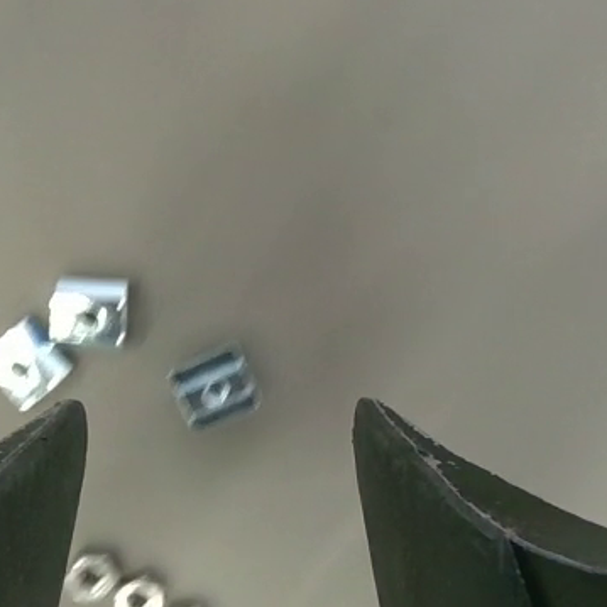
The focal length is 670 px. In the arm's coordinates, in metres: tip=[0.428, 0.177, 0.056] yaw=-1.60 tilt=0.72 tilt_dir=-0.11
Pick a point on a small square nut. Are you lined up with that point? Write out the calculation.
Small square nut: pixel (22, 360)
Where the gripper would land, going straight down: (211, 381)
Error right in the image ≈ -0.052 m
Error up in the image ≈ 0.006 m
Image right, in the arm's axes = (cos(yaw), sin(yaw)) = (cos(-1.60), sin(-1.60)) = (-0.029, -1.000)
Image up, in the arm's axes = (-sin(yaw), cos(yaw)) = (1.000, -0.029)
Move = error right · image right + error up · image up = -0.052 · (-0.029, -1.000) + 0.006 · (1.000, -0.029) = (0.008, 0.052) m
Target = tip + move = (0.428, 0.177) + (0.008, 0.052) = (0.436, 0.229) m
Distance to move = √(0.008² + 0.052²) = 0.053 m
Lined up (within 0.02 m)? 0.053 ≥ 0.02, so no
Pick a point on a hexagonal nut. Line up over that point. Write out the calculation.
Hexagonal nut: pixel (93, 575)
Where the gripper would land, going straight down: (211, 381)
Error right in the image ≈ -0.035 m
Error up in the image ≈ -0.060 m
Image right, in the arm's axes = (cos(yaw), sin(yaw)) = (cos(-1.60), sin(-1.60)) = (-0.029, -1.000)
Image up, in the arm's axes = (-sin(yaw), cos(yaw)) = (1.000, -0.029)
Move = error right · image right + error up · image up = -0.035 · (-0.029, -1.000) + (-0.060) · (1.000, -0.029) = (-0.059, 0.037) m
Target = tip + move = (0.428, 0.177) + (-0.059, 0.037) = (0.369, 0.214) m
Distance to move = √((-0.059)² + 0.037²) = 0.070 m
Lined up before the move (within 0.02 m)? 0.070 ≥ 0.02, so no
